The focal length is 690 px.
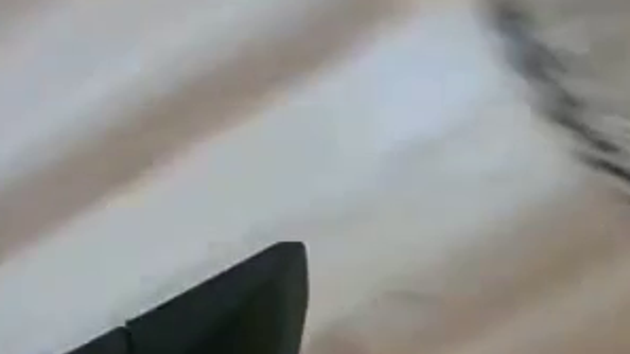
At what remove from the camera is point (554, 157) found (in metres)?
0.260

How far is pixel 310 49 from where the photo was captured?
0.971 feet

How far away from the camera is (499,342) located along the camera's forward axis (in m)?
0.263

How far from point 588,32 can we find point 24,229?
258 millimetres

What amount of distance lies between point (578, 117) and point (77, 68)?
221mm

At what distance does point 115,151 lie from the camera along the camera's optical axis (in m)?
0.322

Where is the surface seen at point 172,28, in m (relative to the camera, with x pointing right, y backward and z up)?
(-0.060, -0.317, 0.066)

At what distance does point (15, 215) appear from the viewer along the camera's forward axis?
0.335 meters

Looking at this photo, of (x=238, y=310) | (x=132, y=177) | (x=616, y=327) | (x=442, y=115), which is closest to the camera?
(x=238, y=310)

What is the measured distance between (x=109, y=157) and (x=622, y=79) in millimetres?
221

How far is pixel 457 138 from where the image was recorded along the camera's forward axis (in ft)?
0.897

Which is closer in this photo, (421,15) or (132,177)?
(421,15)

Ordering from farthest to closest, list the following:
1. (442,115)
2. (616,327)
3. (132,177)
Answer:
(132,177) > (442,115) > (616,327)

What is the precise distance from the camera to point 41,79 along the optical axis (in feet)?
1.102

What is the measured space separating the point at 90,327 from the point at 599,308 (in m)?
0.214

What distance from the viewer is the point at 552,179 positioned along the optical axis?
0.260m

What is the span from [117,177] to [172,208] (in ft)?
0.098

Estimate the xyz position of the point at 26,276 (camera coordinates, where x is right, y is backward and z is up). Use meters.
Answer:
(-0.123, -0.331, -0.043)

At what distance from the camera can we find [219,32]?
0.310 metres

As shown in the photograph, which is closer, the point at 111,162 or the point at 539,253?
the point at 539,253

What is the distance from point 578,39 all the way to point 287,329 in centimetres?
20.3

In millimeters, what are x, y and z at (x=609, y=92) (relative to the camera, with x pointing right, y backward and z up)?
(115, -252, 33)

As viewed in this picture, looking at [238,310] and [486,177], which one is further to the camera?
[486,177]
